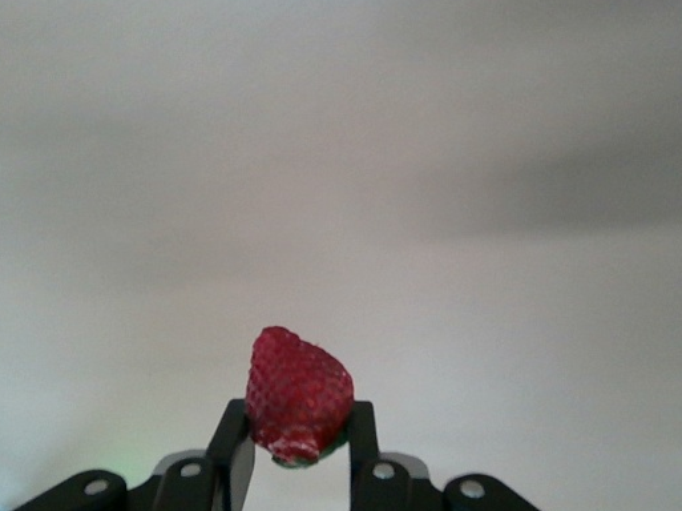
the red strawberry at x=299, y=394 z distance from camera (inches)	5.6
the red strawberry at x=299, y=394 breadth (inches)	1.2
